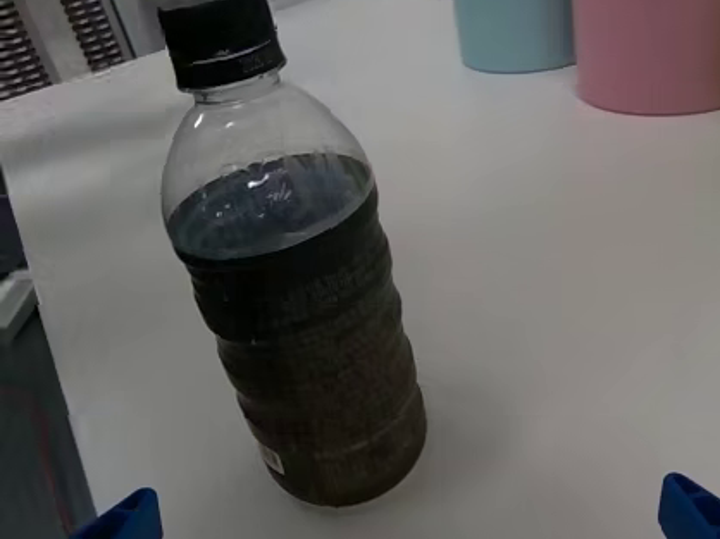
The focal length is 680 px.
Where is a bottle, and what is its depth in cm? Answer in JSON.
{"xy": [276, 226], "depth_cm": 19.3}
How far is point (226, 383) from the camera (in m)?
0.34
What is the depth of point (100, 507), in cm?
28.6
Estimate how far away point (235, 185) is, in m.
0.19
